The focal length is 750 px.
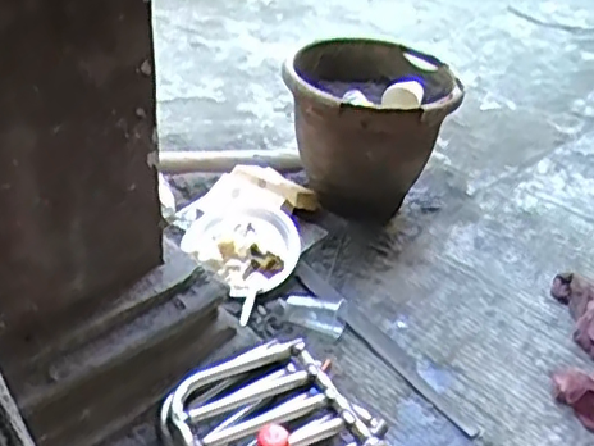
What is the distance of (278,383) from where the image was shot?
1.146 metres

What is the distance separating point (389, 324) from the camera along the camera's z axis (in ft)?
4.338

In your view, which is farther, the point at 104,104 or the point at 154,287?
the point at 154,287

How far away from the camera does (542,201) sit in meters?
1.680

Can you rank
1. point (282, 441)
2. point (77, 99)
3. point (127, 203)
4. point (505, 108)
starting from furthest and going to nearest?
point (505, 108), point (127, 203), point (77, 99), point (282, 441)

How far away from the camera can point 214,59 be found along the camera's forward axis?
7.487 feet

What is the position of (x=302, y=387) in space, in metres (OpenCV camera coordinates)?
(0.009, 0.247, 1.136)

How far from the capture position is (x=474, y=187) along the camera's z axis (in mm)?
1754

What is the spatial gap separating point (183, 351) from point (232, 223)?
0.388 meters

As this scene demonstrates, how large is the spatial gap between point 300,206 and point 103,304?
53.4 cm

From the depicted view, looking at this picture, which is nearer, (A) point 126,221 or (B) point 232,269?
(A) point 126,221

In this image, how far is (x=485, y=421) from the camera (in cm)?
116.2

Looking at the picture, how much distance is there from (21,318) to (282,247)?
21.36 inches

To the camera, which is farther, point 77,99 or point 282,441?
point 77,99

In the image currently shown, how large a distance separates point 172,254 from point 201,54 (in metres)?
1.267

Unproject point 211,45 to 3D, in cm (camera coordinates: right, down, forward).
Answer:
(-26.5, -55.3, 236.9)

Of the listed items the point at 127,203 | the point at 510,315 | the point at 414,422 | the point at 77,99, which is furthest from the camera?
the point at 510,315

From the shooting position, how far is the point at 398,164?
1478 millimetres

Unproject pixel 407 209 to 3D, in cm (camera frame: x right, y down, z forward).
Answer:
(24.8, -3.0, 168.0)

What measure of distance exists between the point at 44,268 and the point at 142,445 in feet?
0.961

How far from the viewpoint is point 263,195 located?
1499mm

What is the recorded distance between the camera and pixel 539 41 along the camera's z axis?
8.443 ft

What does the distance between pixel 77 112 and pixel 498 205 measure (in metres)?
1.053
